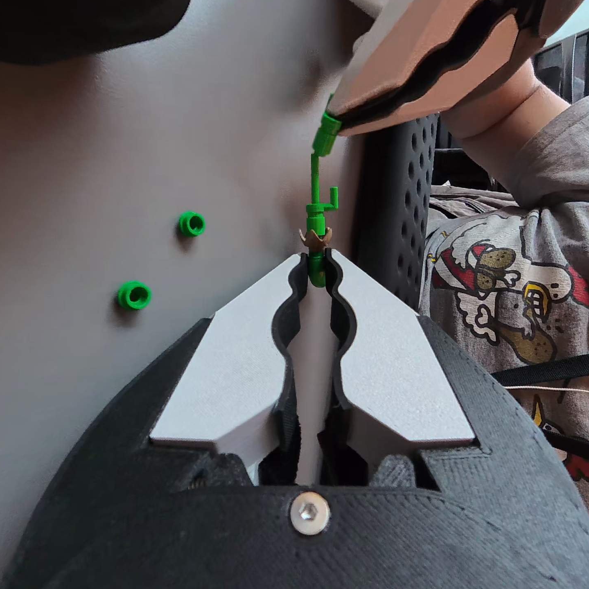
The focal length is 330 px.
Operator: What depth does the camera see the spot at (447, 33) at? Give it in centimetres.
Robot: 11.3 centimetres
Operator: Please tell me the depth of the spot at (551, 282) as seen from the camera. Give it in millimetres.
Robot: 252 millimetres
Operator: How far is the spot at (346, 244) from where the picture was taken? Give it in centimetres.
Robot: 19.2 centimetres
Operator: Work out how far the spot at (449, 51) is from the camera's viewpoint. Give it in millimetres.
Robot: 132 millimetres
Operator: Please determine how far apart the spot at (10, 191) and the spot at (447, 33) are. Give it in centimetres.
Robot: 14.2 centimetres
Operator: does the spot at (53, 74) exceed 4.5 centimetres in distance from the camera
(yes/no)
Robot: Yes
